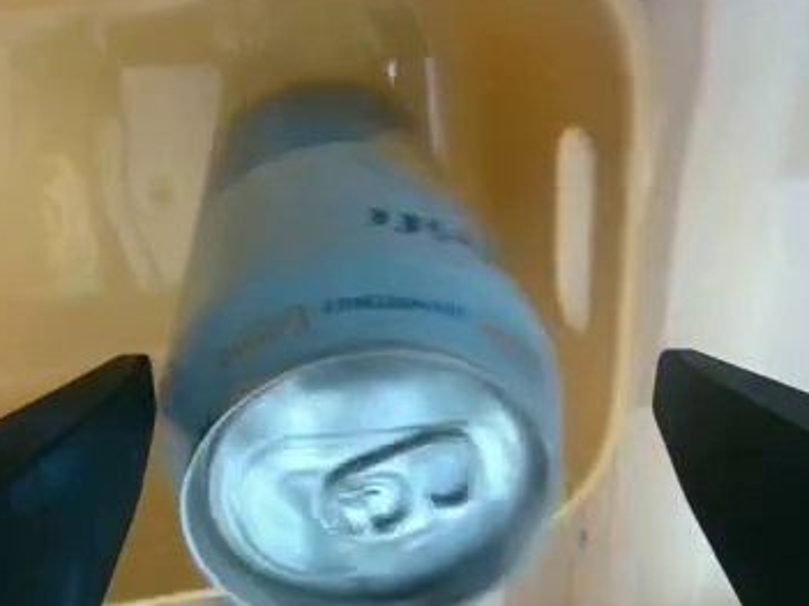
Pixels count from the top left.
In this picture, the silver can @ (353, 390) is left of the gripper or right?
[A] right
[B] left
[B] left
